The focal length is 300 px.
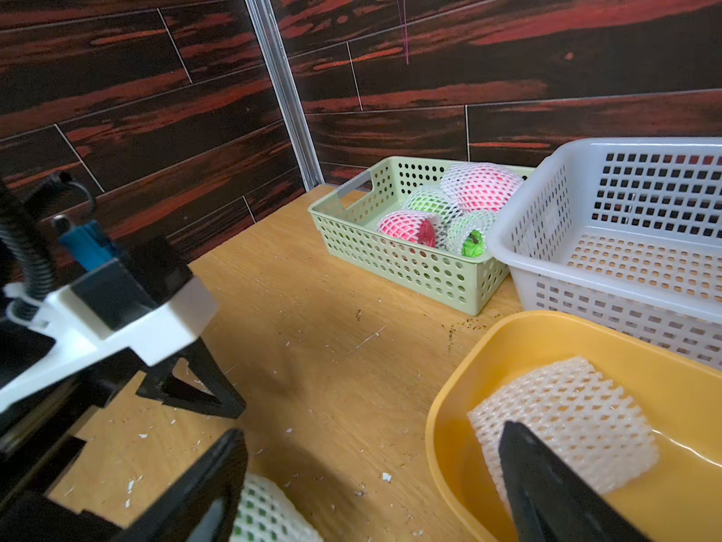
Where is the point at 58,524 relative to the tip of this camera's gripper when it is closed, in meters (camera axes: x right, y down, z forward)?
(-0.131, 0.050, 0.037)

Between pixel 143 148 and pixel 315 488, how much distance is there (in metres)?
0.645

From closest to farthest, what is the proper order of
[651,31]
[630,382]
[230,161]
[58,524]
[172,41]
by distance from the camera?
[58,524] < [630,382] < [651,31] < [172,41] < [230,161]

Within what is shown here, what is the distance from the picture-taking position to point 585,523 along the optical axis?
6.3cm

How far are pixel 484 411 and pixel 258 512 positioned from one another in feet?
0.565

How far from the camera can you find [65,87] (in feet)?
1.649

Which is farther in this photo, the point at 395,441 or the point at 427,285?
the point at 427,285

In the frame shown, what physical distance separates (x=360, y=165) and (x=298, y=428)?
561mm

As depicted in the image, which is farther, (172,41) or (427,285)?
(172,41)

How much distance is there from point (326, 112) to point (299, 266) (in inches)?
14.93

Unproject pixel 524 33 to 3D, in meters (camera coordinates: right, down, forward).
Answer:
(0.201, -0.272, 0.365)

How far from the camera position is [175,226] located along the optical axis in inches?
26.42

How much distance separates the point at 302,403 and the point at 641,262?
1.331 feet

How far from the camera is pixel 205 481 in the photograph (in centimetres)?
7.7

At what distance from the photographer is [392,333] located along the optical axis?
357mm

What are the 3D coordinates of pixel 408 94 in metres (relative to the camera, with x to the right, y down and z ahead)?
(0.083, -0.286, 0.521)

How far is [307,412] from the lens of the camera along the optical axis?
1.002ft

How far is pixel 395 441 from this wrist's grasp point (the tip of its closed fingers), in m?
0.191

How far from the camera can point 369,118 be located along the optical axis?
0.611 metres

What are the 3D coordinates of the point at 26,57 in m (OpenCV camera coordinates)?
(-0.505, -0.301, 0.467)

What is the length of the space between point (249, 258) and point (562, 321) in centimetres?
51.1

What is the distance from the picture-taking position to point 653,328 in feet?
0.697

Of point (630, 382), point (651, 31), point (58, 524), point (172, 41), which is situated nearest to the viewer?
point (58, 524)

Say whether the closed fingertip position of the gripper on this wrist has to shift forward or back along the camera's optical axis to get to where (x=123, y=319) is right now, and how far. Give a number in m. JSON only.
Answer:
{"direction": "forward", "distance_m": 0.038}

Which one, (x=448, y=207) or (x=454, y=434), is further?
(x=448, y=207)

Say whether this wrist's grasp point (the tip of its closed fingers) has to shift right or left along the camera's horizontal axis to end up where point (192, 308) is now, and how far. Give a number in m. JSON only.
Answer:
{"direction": "left", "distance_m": 0.083}

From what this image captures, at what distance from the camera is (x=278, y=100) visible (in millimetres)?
748
